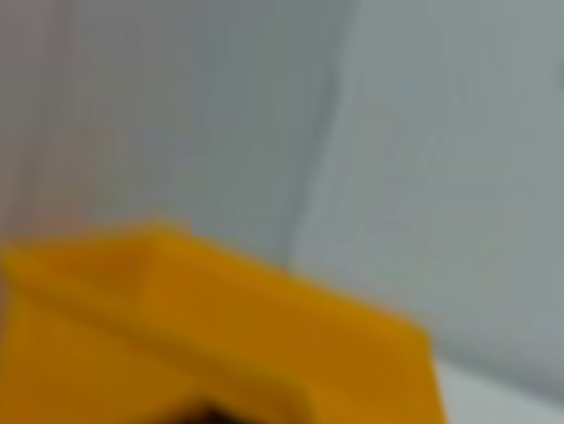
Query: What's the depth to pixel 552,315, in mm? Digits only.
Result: 858
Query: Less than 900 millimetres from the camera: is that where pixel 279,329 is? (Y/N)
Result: Y
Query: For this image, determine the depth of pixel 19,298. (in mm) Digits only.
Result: 514
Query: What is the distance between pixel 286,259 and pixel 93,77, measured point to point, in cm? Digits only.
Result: 39.0
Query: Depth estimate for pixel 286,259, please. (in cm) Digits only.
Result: 92.0
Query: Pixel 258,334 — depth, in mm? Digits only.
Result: 593
